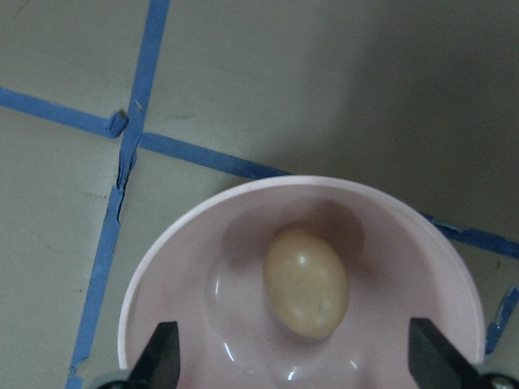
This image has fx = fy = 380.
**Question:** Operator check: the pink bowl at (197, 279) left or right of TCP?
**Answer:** left

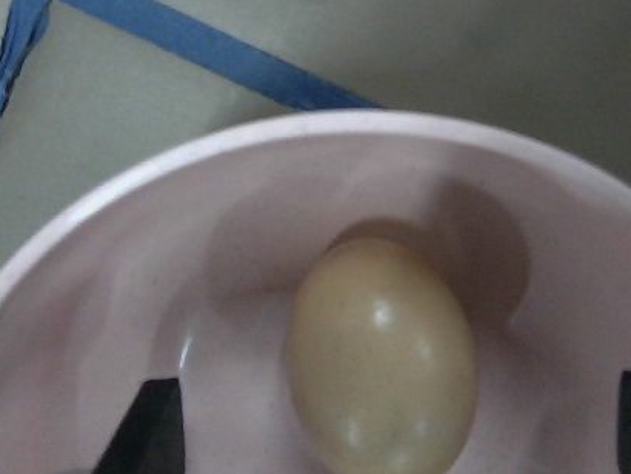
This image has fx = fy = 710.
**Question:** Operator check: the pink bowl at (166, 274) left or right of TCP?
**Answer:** left

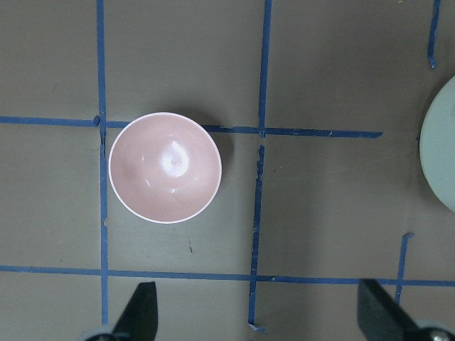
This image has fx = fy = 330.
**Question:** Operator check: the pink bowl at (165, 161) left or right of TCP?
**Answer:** left

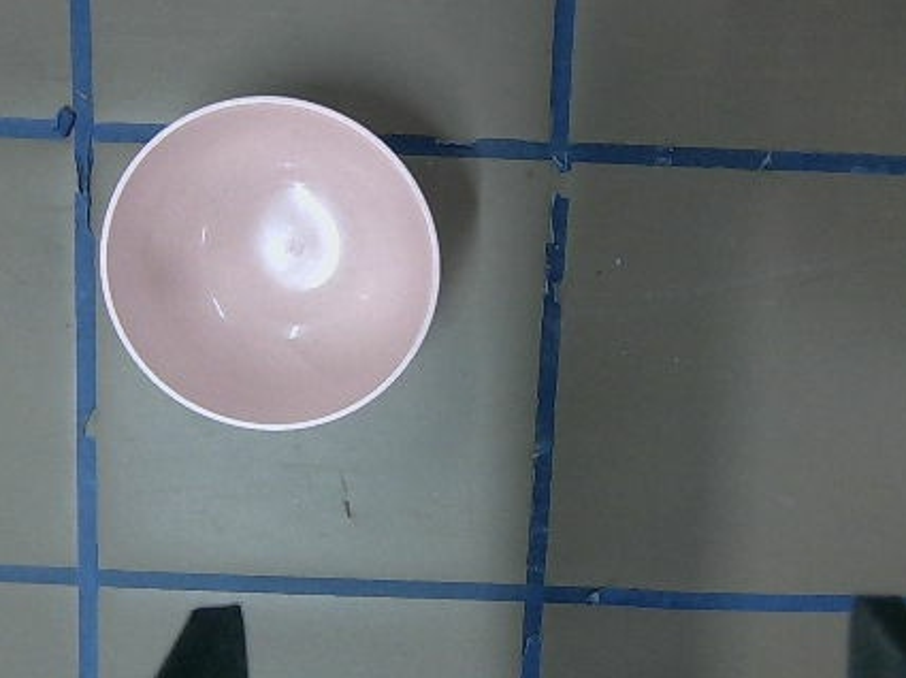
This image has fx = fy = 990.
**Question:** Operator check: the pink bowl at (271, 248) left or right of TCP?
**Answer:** left

